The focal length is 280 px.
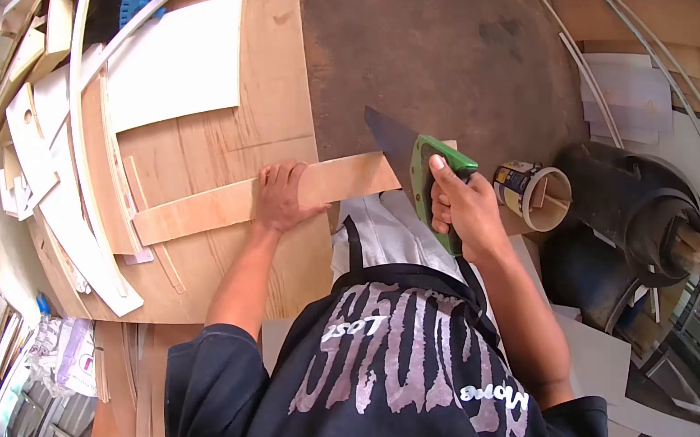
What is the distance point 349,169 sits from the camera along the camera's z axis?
1.798 ft

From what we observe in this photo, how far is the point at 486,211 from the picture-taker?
0.904 ft

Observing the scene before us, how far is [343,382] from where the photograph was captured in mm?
213

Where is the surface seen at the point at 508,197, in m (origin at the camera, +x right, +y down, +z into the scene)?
(0.801, -0.110, 1.240)

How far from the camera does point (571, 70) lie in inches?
44.88

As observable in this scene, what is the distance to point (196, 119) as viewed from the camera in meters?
0.487

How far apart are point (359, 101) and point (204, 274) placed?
985mm

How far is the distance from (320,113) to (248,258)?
105.0 cm

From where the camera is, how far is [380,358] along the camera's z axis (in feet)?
0.742

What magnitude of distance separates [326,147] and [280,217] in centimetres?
85.0

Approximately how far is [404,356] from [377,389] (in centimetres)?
4.1

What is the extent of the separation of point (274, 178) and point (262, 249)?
5.21 inches

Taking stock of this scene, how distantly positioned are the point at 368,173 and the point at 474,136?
0.980m

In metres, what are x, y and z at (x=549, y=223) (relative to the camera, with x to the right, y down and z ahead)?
(0.971, 0.022, 1.097)

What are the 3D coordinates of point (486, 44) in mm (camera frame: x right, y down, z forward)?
(700, -914, 1100)

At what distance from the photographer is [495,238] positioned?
0.271 meters

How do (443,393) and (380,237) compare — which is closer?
(443,393)

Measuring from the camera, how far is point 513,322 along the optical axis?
283 millimetres

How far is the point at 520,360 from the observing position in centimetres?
27.9
